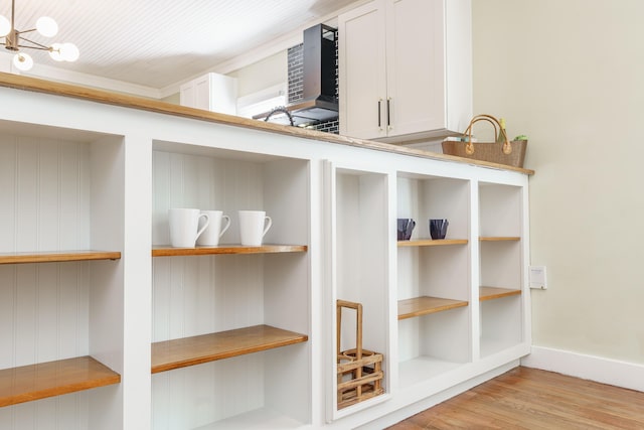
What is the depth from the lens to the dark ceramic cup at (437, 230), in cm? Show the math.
Opposite edges: (439, 218), (439, 239)
Physical size across the line of sight ≈ 9.8 cm
Size in pixels = 239 - 218 = 21 px
Focal length ≈ 480 px
Distance = focal length * physical size / size in pixels = 480 * 9.8 / 21 = 224.0 cm
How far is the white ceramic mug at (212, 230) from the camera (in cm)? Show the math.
Opposite edges: (213, 210), (213, 246)
Physical size across the line of sight ≈ 11.3 cm
Size in pixels = 246 - 210 = 36 px
Distance = focal length * physical size / size in pixels = 480 * 11.3 / 36 = 150.7 cm
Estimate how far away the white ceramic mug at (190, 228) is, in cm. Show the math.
Opposite edges: (169, 223), (209, 223)
Physical size across the line of sight ≈ 11.7 cm
Size in pixels = 209 - 169 = 40 px
Distance = focal length * physical size / size in pixels = 480 * 11.7 / 40 = 140.4 cm
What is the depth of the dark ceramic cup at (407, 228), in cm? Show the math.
Opposite edges: (406, 218), (406, 240)
Physical size across the line of sight ≈ 9.8 cm
Size in pixels = 240 - 218 = 22 px
Distance = focal length * physical size / size in pixels = 480 * 9.8 / 22 = 213.8 cm
